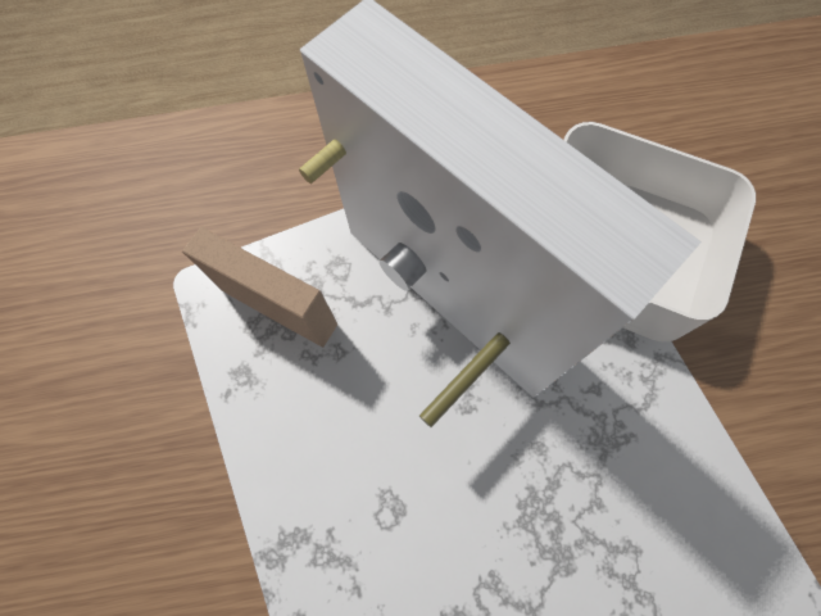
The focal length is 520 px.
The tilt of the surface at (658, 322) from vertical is 0°.
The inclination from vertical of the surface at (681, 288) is 90°.
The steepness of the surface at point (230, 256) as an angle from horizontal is 0°.
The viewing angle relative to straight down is 19°.
